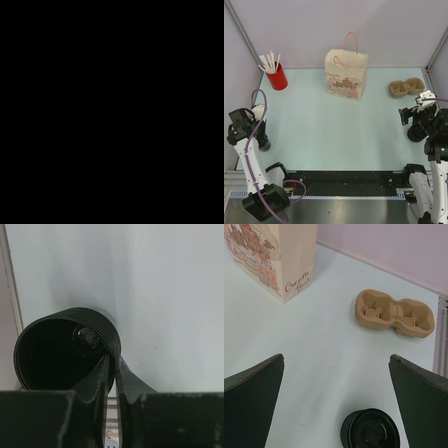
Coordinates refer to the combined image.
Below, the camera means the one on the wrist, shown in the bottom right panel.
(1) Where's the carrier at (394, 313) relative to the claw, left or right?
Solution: That's right.
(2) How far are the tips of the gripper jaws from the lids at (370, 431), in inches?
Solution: About 8.9 inches straight-line.
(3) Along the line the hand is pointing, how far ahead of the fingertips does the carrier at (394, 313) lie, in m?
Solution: It's 0.257 meters.
